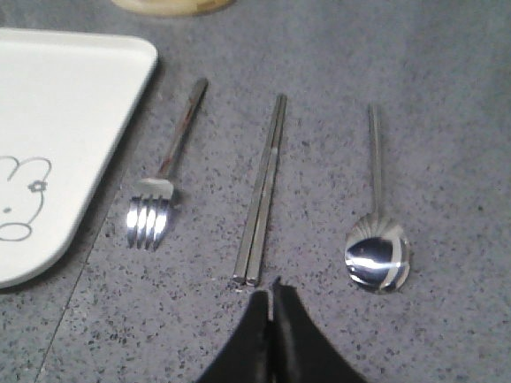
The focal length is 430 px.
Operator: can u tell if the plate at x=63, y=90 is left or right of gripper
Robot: left
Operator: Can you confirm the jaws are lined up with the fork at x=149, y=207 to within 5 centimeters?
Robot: no
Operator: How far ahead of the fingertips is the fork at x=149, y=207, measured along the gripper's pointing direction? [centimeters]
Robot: 15.4
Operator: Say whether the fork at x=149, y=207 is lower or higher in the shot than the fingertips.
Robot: higher
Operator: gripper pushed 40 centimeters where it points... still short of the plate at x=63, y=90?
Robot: no
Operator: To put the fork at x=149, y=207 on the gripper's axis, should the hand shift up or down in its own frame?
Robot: down
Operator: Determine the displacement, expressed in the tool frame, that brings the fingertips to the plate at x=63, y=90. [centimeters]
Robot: left: 16.8, up: 3.1, forward: 26.4
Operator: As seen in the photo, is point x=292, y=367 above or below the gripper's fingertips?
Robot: below
